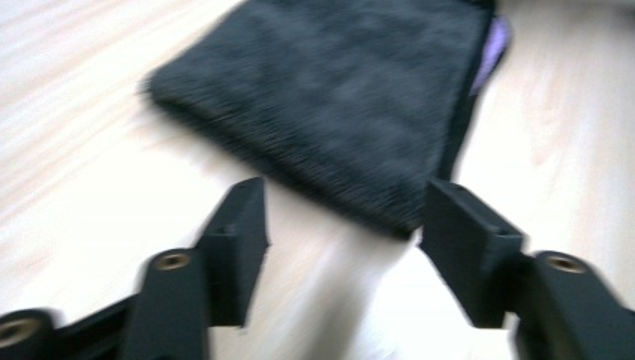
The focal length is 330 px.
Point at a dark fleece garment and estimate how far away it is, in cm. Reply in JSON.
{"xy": [322, 84], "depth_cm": 17.9}
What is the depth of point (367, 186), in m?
0.150
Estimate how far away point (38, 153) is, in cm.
15.1
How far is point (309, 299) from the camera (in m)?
0.134
